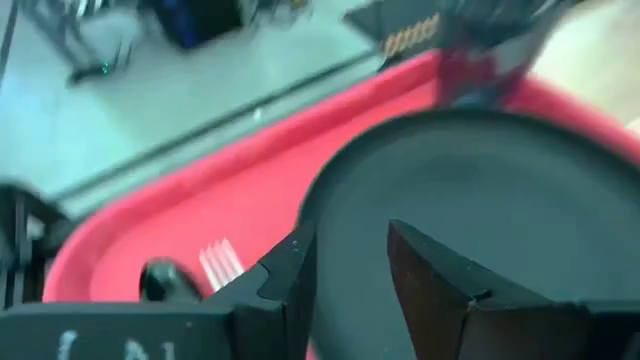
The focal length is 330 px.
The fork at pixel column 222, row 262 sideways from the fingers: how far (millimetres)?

88 millimetres left

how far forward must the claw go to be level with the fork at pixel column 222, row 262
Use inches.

4.7 inches

